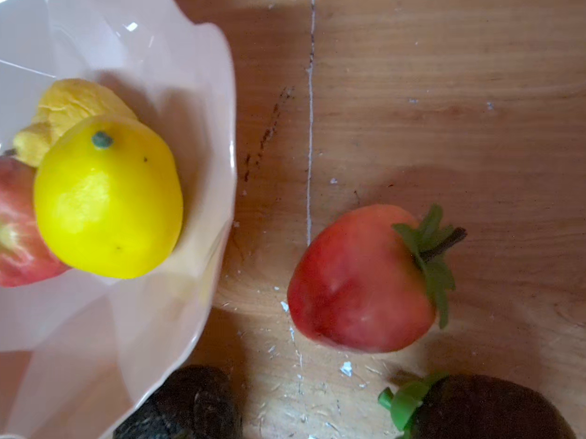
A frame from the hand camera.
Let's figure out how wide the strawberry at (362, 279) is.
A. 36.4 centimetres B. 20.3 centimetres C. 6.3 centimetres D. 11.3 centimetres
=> C
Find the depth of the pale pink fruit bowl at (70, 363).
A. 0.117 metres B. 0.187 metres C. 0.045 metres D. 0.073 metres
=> B
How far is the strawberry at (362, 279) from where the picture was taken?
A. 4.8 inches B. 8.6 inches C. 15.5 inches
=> A
